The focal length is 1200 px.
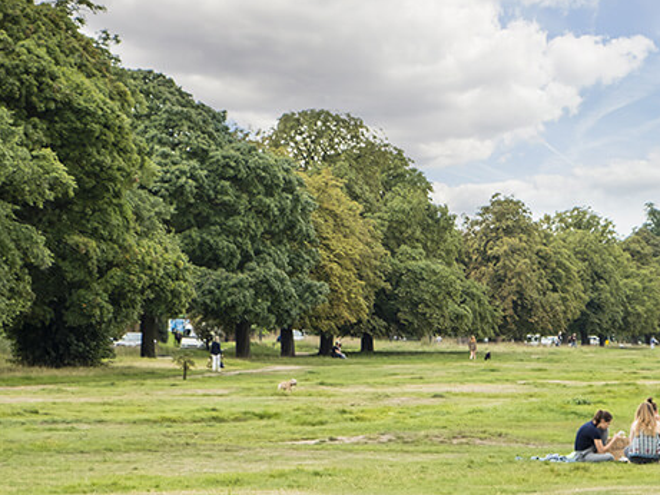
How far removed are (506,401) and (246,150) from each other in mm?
33936

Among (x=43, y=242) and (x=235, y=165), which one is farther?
(x=235, y=165)

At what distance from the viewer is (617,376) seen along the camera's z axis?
46.6 meters

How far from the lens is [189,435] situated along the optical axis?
24.6 metres

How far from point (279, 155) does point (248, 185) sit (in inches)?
478

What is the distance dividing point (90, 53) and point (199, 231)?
12933 mm

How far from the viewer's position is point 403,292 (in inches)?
3104

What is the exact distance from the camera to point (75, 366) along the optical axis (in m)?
53.9

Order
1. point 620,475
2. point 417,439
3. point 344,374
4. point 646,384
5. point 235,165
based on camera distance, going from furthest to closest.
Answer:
point 235,165
point 344,374
point 646,384
point 417,439
point 620,475

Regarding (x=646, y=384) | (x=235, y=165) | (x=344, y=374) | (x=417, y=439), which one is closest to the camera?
(x=417, y=439)

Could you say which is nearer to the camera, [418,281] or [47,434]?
[47,434]

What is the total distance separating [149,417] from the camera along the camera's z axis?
28.3 m

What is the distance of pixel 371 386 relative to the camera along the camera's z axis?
4111 cm

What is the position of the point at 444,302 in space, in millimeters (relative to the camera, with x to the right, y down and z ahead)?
(7579, 3652, 79196)

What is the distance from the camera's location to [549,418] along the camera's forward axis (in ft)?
92.2

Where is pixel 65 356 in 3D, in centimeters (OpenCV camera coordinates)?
(-1154, 481, 5408)

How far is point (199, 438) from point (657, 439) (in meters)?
9.21

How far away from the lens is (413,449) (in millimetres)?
21967

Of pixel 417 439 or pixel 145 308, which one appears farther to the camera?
pixel 145 308

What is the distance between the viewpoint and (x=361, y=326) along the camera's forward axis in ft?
257

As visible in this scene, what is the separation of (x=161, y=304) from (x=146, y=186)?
7385 millimetres

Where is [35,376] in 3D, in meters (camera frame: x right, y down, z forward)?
(-10.87, 4.81, 45.82)

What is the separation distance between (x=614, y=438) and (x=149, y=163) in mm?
35029
